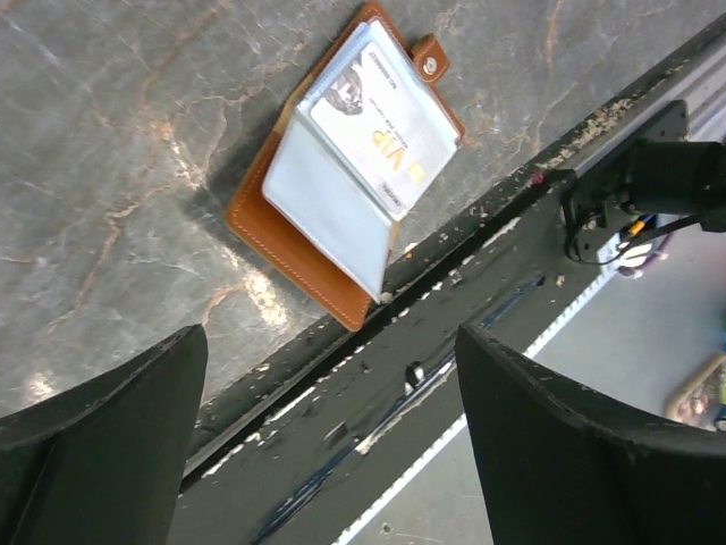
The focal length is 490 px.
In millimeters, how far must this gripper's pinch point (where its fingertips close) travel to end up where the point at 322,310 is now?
149

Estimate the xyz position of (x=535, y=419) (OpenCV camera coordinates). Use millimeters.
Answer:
(32, 27, 91)

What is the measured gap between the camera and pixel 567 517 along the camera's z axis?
79 mm

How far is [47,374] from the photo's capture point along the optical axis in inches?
8.46

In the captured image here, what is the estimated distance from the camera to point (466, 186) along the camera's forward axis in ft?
1.15

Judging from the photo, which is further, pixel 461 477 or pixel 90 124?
pixel 461 477

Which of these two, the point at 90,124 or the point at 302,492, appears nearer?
the point at 90,124

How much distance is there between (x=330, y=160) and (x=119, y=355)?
0.482ft

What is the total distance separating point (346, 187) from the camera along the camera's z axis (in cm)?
27.3

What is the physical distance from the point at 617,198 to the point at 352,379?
0.968ft

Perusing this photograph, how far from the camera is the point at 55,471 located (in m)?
0.07

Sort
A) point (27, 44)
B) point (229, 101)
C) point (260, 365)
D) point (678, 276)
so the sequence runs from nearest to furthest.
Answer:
point (27, 44), point (229, 101), point (260, 365), point (678, 276)

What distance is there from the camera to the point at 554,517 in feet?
0.28

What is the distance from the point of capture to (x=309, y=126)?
0.841 ft

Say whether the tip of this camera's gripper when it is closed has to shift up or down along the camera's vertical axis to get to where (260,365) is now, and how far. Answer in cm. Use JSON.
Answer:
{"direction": "down", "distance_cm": 3.4}

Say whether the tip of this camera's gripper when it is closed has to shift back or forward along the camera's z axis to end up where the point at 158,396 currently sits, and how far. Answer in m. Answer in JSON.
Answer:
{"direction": "back", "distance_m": 0.046}

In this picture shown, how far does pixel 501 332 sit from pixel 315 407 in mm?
172

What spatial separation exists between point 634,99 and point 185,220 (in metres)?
0.42

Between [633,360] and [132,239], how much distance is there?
533mm

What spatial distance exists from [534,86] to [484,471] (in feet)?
1.07

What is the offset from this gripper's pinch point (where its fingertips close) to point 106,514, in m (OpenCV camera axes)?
(-0.033, 0.022, -0.069)

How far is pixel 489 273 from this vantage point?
0.38 meters

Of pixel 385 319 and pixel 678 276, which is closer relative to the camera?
pixel 385 319

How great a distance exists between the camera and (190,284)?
0.809 feet

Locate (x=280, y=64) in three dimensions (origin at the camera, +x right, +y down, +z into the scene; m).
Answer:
(-0.043, -0.108, 0.252)

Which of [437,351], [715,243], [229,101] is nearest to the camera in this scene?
[229,101]

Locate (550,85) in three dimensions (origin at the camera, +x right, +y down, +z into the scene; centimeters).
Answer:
(14.3, -14.3, 38.3)
